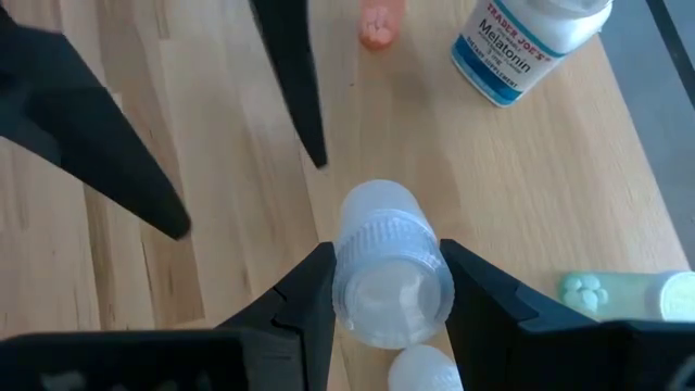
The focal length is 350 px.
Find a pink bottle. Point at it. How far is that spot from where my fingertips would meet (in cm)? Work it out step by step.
Where the fingertips would meet: at (389, 257), depth: about 10.9 cm
Pink bottle: at (389, 16), depth: about 20.0 cm
Ahead = object depth - fingertip depth = 20.0 - 10.9 = 9.1 cm
Right of the fingertips: about 0.9 cm
Down from the fingertips: about -12.1 cm
Distance = sqrt(ahead^2 + right^2 + down^2) = sqrt(9.1^2 + 0.9^2 + (-12.1)^2) = 15.2 cm
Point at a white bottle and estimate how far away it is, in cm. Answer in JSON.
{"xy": [522, 34], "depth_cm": 15.2}
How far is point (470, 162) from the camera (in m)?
0.20
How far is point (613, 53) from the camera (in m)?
1.36
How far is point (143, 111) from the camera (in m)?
0.34
